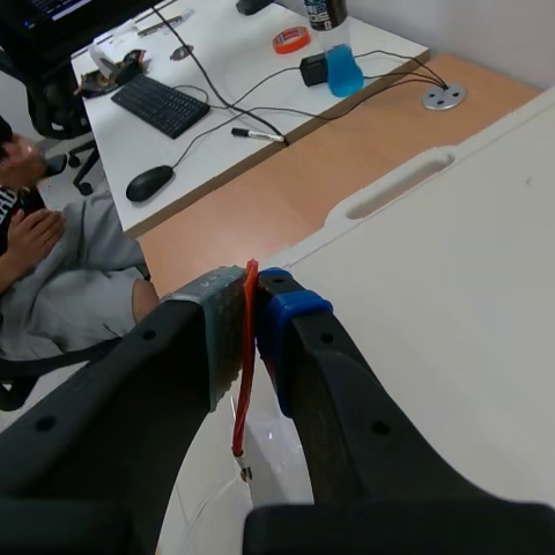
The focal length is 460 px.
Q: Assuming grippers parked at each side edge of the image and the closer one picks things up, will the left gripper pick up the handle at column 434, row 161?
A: no
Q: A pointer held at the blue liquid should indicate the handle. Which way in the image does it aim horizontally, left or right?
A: right
